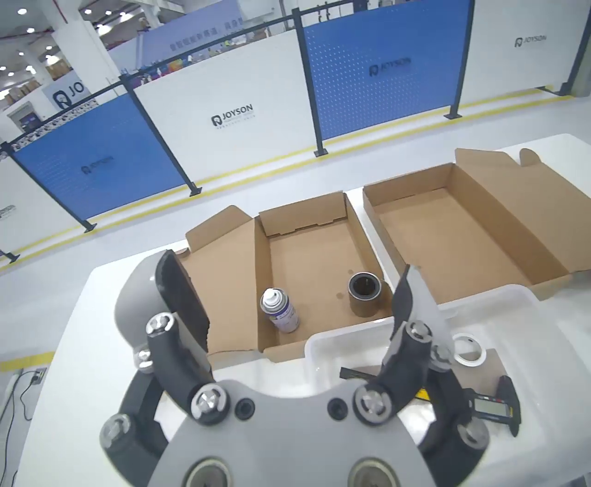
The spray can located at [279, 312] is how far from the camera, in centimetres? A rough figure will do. 33 cm
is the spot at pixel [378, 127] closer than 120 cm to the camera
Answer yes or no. no
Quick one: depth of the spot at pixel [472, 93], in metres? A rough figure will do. 2.10 m
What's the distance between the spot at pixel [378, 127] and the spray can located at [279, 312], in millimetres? 2631 mm
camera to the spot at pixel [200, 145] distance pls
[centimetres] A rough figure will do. 219 cm
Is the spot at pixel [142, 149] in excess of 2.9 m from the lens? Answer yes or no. no
